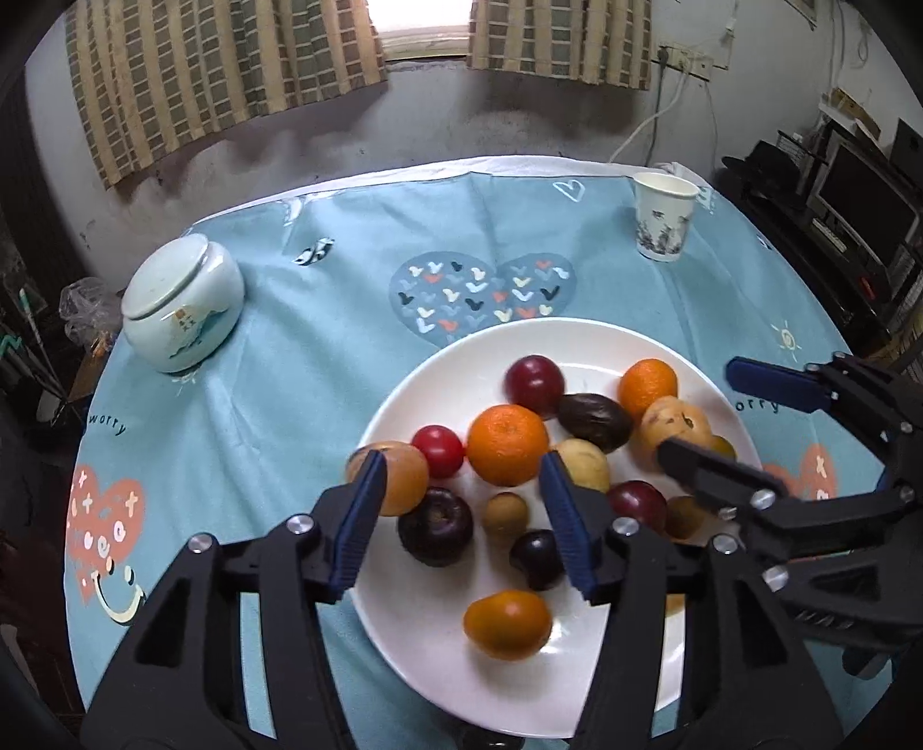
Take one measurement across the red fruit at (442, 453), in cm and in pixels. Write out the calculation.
Actual span ≈ 3.0 cm
Edges: (426, 426), (454, 474)
Apparent span = sqrt((454 - 426)^2 + (474 - 426)^2) = 56 px
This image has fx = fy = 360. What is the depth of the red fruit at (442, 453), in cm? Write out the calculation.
Depth = focal length * actual span / apparent span = 360 * 3.0 / 56 = 19.3 cm
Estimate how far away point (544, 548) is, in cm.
15.4
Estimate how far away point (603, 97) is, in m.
0.710
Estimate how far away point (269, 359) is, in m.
0.261
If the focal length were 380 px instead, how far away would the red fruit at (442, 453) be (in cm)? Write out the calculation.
Depth = focal length * actual span / apparent span = 380 * 3.0 / 56 = 20.4 cm
